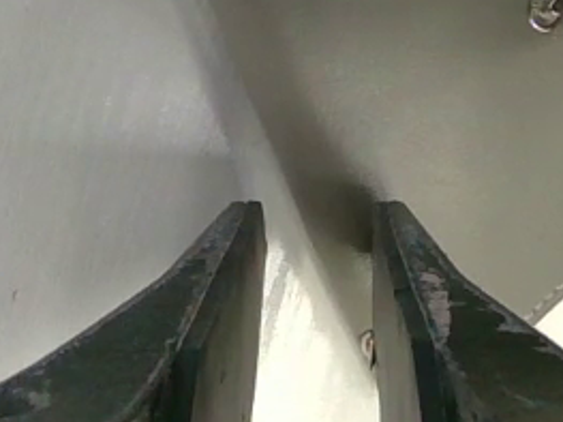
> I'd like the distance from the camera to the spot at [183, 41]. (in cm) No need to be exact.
14 centimeters
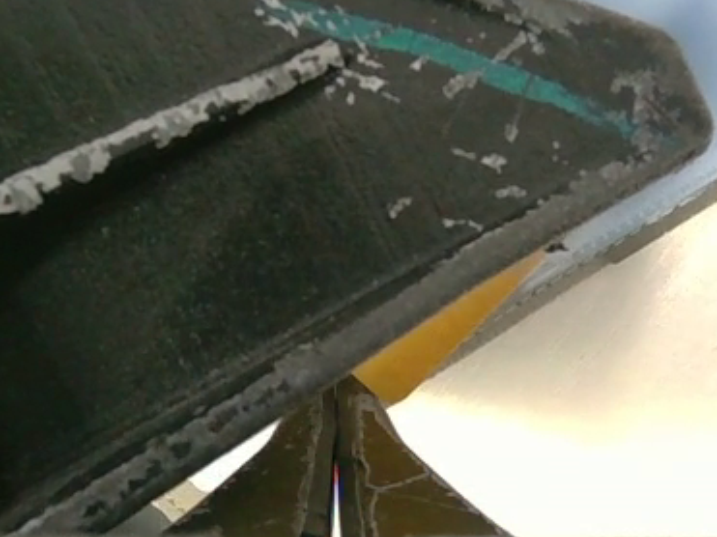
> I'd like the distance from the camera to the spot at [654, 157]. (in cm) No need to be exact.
8 centimeters
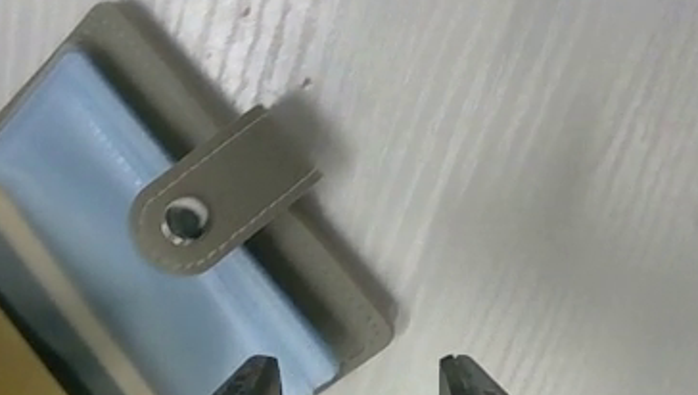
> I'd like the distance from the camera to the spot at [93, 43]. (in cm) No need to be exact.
20 centimeters
